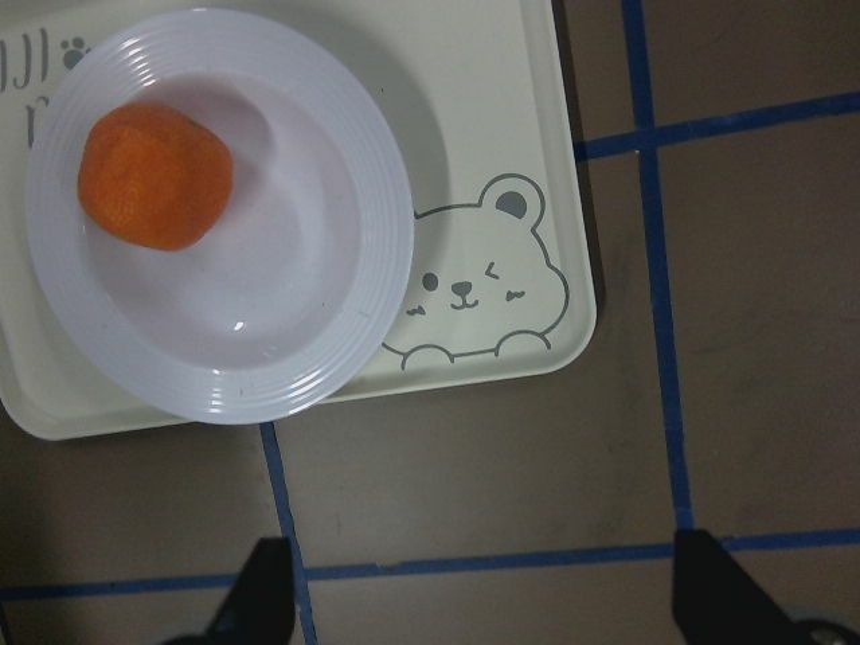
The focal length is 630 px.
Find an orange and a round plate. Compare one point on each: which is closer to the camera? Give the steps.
Orange: at (156, 174), depth: about 30.6 cm
Round plate: at (239, 328), depth: about 38.0 cm
Depths: 30.6 < 38.0
Closer to the camera: orange
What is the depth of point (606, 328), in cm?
34.9
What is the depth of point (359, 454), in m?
0.384
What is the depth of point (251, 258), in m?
0.371
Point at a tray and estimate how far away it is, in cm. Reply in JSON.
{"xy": [466, 88], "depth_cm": 33.4}
